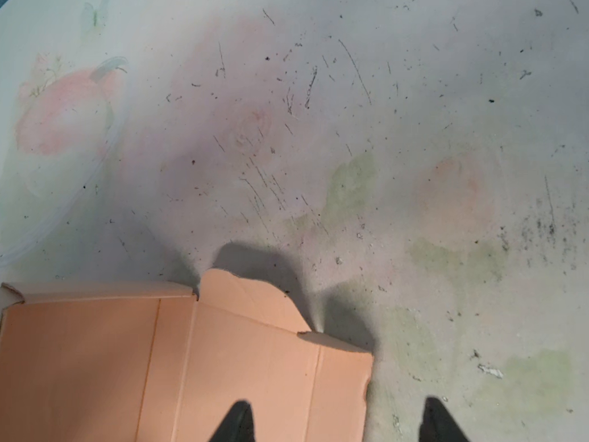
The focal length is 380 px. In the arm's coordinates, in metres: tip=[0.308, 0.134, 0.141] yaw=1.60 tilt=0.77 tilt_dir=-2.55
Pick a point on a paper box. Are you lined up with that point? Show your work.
Paper box: at (118, 372)
Where the gripper would land if it went straight down: (440, 334)
Offset right in the image ≈ -0.213 m
Offset up in the image ≈ -0.036 m
Image right, in the arm's axes = (cos(yaw), sin(yaw)) = (cos(1.60), sin(1.60)) = (-0.029, 1.000)
Image up, in the arm's axes = (-sin(yaw), cos(yaw)) = (-1.000, -0.029)
Move = offset right · image right + offset up · image up = -0.213 · (-0.029, 1.000) + (-0.036) · (-1.000, -0.029) = (0.042, -0.212) m
Target = tip + move = (0.308, 0.134) + (0.042, -0.212) = (0.350, -0.078) m
Distance to move = √(0.042² + (-0.212)²) = 0.216 m
Lined up (within 0.02 m)? 0.216 ≥ 0.02, so no
